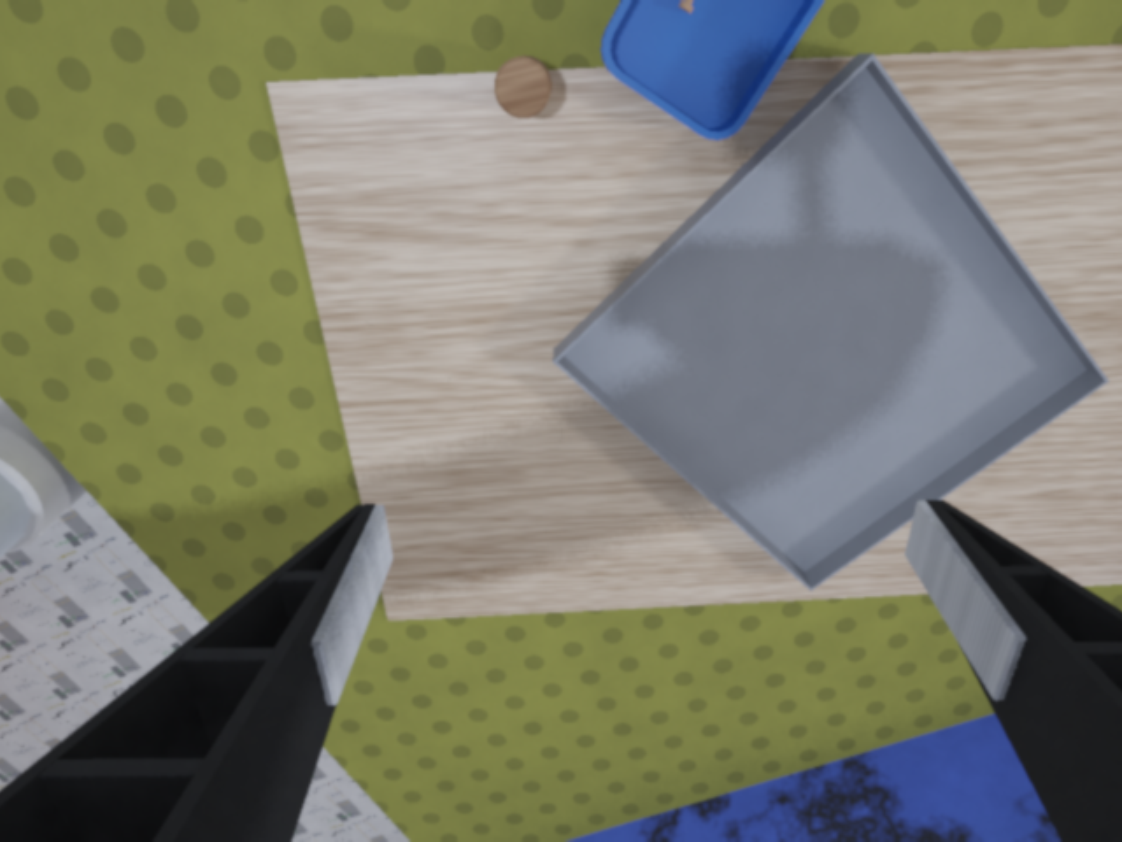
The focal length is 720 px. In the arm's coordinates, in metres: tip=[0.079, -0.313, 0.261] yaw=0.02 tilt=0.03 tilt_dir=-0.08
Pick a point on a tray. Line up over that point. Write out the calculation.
Tray: at (703, 55)
Where the gripper would land: (593, 191)
Gap right in the image: about 0.060 m
Gap up in the image: about 0.072 m
Image right, in the arm's axes = (cos(yaw), sin(yaw)) = (cos(0.02), sin(0.02)) = (1.000, 0.020)
Image up, in the arm's axes = (-sin(yaw), cos(yaw)) = (-0.020, 1.000)
Move = gap right * image right + gap up * image up = 0.060 * (1.000, 0.020) + 0.072 * (-0.020, 1.000) = (0.059, 0.073) m
Target = tip + move = (0.079, -0.313) + (0.059, 0.073) = (0.138, -0.240) m
Distance to move = sqrt(0.059^2 + 0.073^2) = 0.094 m
Lined up already (within 0.02 m)? 0.094 >= 0.02, so no
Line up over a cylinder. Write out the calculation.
Cylinder: at (523, 86)
Where the gripper would land: (593, 191)
Gap right in the image: about -0.037 m
Gap up in the image: about 0.059 m
Image right, in the arm's axes = (cos(yaw), sin(yaw)) = (cos(0.02), sin(0.02)) = (1.000, 0.020)
Image up, in the arm's axes = (-sin(yaw), cos(yaw)) = (-0.020, 1.000)
Move = gap right * image right + gap up * image up = -0.037 * (1.000, 0.020) + 0.059 * (-0.020, 1.000) = (-0.038, 0.058) m
Target = tip + move = (0.079, -0.313) + (-0.038, 0.058) = (0.041, -0.255) m
Distance to move = sqrt((-0.038)^2 + 0.058^2) = 0.069 m
Lined up already (within 0.02 m)? 0.069 >= 0.02, so no
